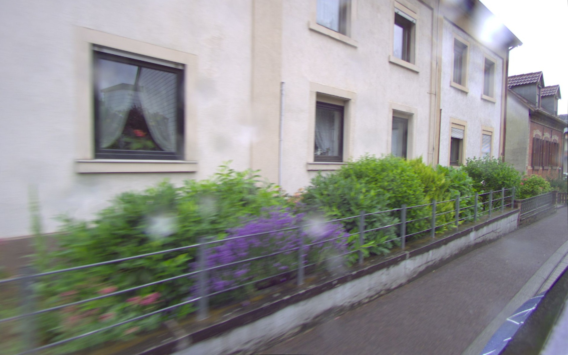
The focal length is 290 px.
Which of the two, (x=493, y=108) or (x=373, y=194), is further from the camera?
(x=493, y=108)

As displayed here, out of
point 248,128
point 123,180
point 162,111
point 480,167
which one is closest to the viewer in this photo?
point 123,180

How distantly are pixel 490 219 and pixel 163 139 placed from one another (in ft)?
20.4

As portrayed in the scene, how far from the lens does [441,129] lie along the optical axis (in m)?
9.05

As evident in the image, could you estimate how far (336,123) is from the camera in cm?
692

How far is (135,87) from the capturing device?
410 cm

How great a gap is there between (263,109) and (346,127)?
7.81ft

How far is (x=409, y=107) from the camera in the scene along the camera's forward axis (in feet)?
26.0

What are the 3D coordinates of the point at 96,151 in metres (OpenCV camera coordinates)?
(-2.28, -0.27, 3.65)

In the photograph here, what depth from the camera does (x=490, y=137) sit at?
1174 cm

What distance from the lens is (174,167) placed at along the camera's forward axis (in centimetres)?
418

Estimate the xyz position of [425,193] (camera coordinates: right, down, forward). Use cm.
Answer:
(220, 28, 444)

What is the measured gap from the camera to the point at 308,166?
584 centimetres

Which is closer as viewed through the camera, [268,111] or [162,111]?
[162,111]

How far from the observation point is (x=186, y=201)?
2.79 metres

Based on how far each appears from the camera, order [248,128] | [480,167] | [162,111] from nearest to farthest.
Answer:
[162,111] → [248,128] → [480,167]

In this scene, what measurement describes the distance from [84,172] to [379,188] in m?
3.86

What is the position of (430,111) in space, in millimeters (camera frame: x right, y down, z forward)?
(4440, -1771, 8665)

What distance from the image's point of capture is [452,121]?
952 centimetres

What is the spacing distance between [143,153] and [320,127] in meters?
4.02

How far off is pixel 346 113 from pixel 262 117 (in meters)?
2.37

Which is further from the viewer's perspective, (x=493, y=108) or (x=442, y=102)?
(x=493, y=108)

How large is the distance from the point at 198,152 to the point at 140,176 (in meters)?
0.89
